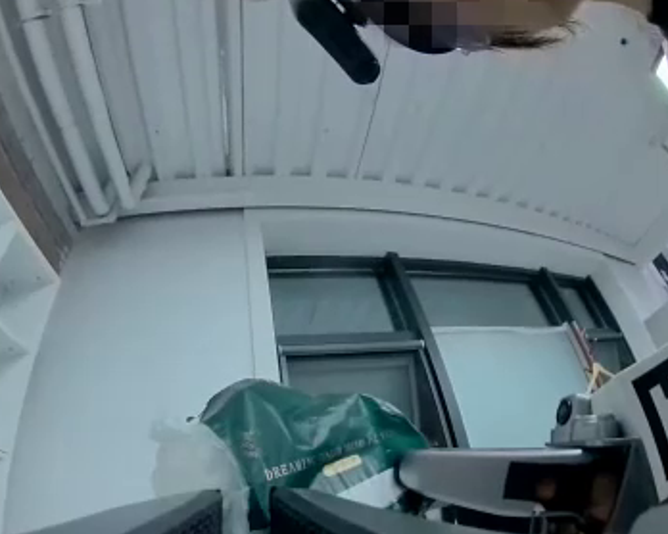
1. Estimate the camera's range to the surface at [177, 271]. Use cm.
129.0 cm
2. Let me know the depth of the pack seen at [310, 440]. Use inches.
4.2 in
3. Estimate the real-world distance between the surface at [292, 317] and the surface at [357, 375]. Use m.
0.526 m
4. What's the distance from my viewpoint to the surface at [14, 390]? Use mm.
435 mm
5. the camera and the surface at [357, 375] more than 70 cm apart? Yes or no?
Yes
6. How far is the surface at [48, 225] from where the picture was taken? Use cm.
105.8 cm
